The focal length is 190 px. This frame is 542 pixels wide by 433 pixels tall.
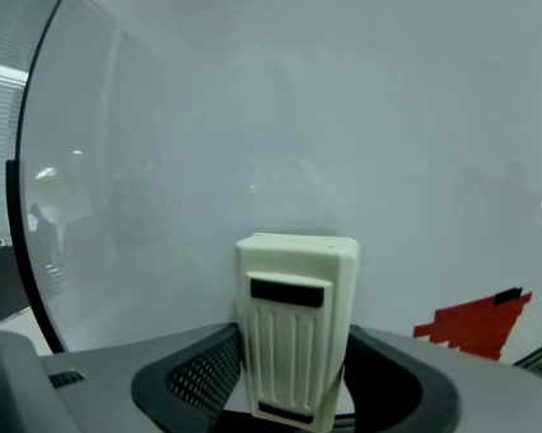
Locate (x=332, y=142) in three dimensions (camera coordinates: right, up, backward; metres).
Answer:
(0.032, 0.041, -0.099)

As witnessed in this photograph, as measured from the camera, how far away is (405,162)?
0.092m

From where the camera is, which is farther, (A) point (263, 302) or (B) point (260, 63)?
(B) point (260, 63)

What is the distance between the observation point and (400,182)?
0.094 meters

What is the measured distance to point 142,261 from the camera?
13.1cm

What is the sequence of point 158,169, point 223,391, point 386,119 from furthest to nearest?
point 158,169 > point 386,119 > point 223,391

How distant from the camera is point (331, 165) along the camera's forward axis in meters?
0.100

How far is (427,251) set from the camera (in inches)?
3.70

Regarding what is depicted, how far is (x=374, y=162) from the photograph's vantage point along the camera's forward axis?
0.314 feet

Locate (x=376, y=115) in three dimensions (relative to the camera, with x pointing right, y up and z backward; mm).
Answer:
(57, 57, -93)

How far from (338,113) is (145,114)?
0.126m

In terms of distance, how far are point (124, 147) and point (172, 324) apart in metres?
0.136

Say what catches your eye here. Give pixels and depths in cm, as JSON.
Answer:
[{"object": "glossy whiteboard", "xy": [319, 99], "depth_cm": 9.8}, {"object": "white ribbed whiteboard eraser", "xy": [295, 323], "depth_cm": 7.2}]

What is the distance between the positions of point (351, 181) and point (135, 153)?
0.143 meters

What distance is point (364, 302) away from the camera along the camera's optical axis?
105mm

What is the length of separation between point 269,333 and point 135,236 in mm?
118

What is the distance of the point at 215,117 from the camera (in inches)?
4.30

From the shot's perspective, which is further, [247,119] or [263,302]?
[247,119]
